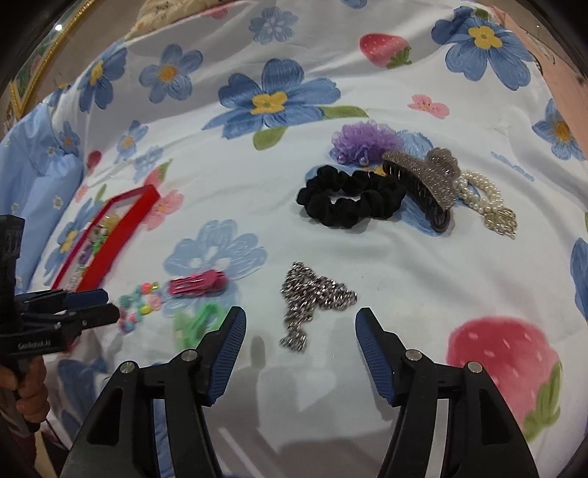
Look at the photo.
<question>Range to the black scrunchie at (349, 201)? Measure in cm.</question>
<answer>The depth of the black scrunchie at (349, 201) is 16.6 centimetres.</answer>
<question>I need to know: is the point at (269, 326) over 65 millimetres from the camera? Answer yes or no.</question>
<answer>yes</answer>
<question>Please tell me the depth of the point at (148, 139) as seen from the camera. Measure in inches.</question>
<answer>The distance between the lens and the point at (148, 139) is 17.2 inches.</answer>
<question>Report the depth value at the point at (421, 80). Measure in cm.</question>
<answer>The camera is separated from the point at (421, 80) by 30.5 centimetres.</answer>
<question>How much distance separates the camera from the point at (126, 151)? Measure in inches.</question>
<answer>Relative to the camera, the point at (126, 151) sits at a depth of 17.6 inches.</answer>
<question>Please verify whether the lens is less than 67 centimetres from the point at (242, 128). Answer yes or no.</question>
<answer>yes</answer>
